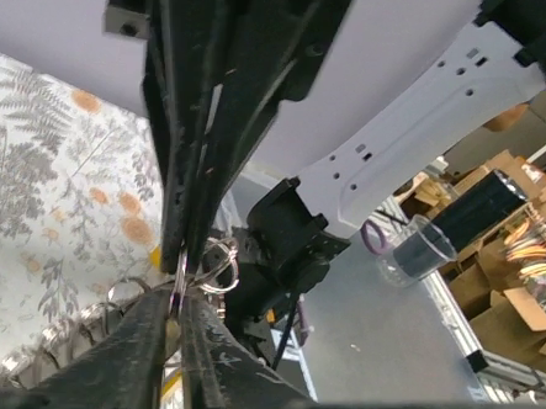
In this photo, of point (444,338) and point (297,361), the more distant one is point (444,338).
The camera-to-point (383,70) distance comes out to 81.4 cm.
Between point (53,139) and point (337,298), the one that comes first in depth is point (53,139).
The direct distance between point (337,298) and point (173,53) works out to 62.5 cm.
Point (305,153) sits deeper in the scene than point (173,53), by 75.1 cm.
